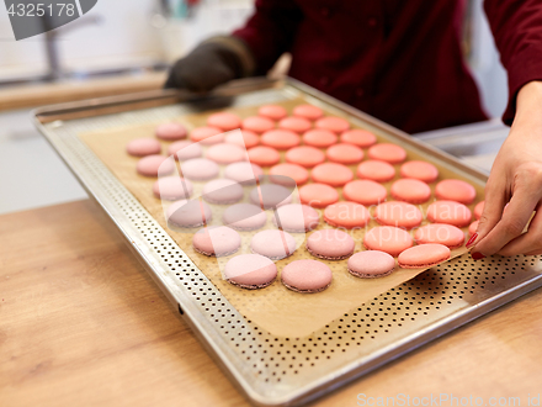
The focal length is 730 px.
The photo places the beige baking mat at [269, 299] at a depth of 610 millimeters.
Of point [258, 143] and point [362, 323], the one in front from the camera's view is point [362, 323].
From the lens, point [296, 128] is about 949 millimeters away.
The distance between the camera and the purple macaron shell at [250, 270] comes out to 628 millimeters.
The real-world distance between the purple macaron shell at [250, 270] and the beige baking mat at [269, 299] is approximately 33 millimeters.
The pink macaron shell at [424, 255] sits 647 millimeters from the camera.
